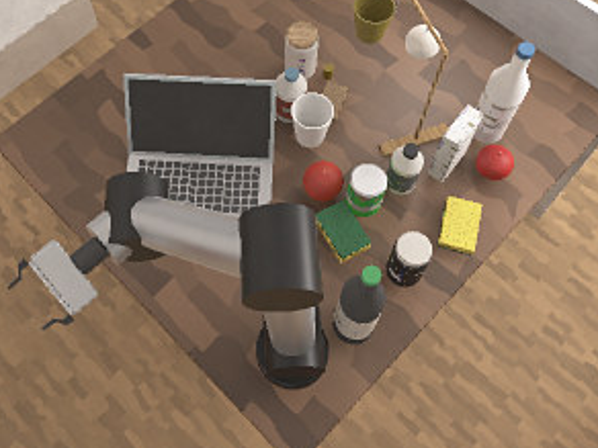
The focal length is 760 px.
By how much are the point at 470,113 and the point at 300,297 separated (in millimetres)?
711

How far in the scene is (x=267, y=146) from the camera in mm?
1618

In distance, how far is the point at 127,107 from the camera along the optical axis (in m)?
1.565

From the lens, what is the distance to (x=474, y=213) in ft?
5.263

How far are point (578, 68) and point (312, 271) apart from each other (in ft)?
3.529

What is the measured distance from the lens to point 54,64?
97.22 inches

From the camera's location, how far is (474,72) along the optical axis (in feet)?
5.791

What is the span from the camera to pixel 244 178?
5.328 feet

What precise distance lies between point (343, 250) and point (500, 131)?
0.434m

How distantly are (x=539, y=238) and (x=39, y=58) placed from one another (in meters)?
1.655

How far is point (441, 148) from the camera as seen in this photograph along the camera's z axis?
5.078ft

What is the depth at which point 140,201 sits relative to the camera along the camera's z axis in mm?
1170

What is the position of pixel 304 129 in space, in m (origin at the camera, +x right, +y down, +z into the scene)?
(0.011, -0.196, 1.583)

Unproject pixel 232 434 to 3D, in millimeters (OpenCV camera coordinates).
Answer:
(-176, 541, 2060)

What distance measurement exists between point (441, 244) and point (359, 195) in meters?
0.200

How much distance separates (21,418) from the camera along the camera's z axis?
2045 mm

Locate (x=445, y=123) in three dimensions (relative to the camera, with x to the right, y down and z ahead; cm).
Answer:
(32.1, -22.2, 169.7)
